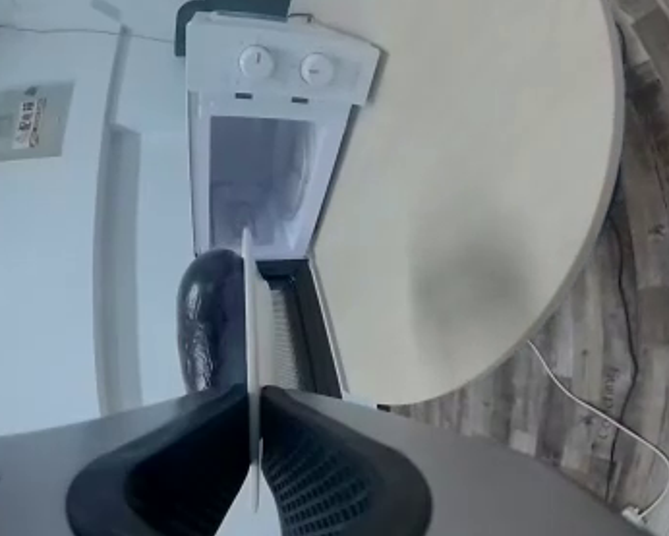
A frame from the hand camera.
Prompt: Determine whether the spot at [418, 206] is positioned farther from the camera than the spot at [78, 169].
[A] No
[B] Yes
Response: A

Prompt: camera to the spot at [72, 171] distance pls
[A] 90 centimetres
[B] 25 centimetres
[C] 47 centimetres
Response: A

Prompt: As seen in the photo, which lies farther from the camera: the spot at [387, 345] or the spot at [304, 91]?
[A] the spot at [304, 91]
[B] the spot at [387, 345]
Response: B

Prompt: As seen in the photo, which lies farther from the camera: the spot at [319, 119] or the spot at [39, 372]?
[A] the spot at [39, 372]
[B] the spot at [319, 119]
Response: A

